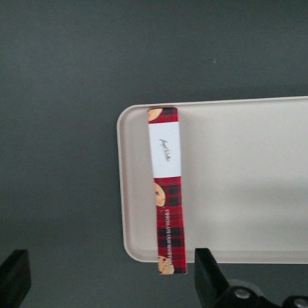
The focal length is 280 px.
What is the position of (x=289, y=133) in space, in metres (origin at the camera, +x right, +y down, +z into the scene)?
(0.198, -0.030, 0.434)

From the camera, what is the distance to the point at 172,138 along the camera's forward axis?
37.5 cm

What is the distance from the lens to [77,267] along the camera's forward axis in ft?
1.584

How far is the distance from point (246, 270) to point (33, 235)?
0.365 m

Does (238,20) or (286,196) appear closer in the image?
(238,20)

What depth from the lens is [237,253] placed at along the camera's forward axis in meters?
0.464

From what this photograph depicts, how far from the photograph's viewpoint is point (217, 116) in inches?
17.21

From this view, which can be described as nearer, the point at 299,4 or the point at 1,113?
the point at 299,4

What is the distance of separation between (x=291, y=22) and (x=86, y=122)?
32.9 centimetres

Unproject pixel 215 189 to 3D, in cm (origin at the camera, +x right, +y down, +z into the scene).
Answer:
(9.5, 5.6, 45.2)

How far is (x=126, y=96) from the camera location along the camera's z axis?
43.9 centimetres

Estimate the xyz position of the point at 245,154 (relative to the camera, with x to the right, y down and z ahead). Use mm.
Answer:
(138, 0, 442)

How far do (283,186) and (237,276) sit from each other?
0.165 metres

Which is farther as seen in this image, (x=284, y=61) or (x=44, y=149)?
(x=44, y=149)

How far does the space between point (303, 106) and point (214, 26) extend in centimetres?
17.3

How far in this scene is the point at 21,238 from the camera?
480 mm

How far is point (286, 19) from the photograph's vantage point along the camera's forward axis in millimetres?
415

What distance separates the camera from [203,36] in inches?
16.65

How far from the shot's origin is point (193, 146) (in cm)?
44.5

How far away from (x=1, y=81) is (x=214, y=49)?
1.110 ft

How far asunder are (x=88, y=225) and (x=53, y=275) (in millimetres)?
117
